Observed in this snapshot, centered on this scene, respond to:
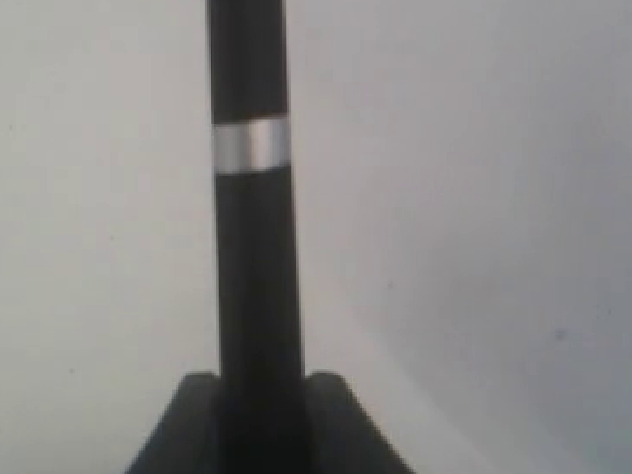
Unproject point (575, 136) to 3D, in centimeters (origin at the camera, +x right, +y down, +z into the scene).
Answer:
(3.8, -1.5, 13.2)

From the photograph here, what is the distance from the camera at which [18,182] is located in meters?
0.223

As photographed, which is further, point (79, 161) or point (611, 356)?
point (79, 161)

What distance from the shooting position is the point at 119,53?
0.666 ft

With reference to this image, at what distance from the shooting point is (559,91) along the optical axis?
13.4cm

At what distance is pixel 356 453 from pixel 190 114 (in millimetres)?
107

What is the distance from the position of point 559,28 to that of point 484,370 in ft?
0.177

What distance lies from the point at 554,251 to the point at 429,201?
0.076 feet

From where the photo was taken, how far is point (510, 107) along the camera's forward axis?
0.454ft

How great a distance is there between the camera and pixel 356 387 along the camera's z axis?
15.0 centimetres

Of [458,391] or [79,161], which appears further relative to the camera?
[79,161]

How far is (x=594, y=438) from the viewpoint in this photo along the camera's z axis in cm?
12.5

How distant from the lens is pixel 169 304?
18.2 cm

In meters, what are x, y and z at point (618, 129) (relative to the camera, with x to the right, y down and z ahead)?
(0.043, -0.016, 0.128)

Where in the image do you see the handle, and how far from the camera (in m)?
[249, 25], 0.103 m

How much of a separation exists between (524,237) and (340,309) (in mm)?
36

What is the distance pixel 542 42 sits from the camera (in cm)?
13.6

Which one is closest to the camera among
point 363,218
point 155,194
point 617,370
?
point 617,370
